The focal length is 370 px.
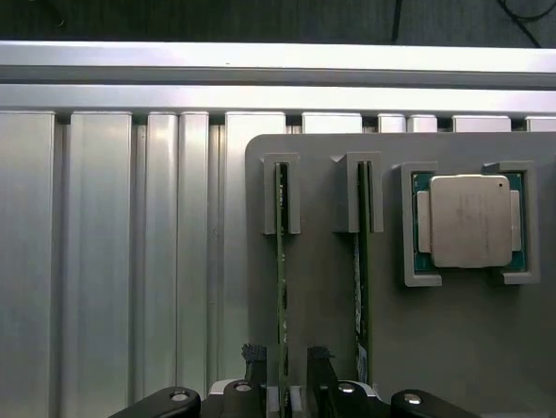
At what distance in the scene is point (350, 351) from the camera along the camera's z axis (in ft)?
0.58

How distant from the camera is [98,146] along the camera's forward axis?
0.617 feet

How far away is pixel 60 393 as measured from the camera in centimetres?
18.0

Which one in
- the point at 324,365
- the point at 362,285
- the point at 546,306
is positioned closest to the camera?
the point at 324,365

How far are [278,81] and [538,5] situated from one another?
4.301ft

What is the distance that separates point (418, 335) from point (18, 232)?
0.21m

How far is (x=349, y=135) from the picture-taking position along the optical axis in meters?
0.19

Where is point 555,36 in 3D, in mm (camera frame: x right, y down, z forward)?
(815, -507, 1116)

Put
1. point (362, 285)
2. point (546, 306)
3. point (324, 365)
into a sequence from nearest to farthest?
1. point (324, 365)
2. point (362, 285)
3. point (546, 306)

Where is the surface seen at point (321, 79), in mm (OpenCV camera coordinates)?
(23, -69, 199)

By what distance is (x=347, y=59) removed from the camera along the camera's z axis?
0.20 metres

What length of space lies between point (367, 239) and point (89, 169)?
0.14m

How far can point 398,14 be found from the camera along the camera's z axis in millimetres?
1040

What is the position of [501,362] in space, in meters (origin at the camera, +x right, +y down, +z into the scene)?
(0.111, 0.076, 0.183)

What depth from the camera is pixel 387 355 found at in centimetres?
17.9

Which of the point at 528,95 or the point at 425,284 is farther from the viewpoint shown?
the point at 528,95

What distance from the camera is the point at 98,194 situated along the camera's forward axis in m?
0.19

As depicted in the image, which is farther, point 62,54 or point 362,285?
point 62,54

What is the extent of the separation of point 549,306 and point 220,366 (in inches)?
6.59

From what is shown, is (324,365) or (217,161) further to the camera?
(217,161)

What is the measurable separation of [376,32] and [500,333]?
107.1 cm

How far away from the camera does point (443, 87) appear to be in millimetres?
204

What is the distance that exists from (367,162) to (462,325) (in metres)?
0.10
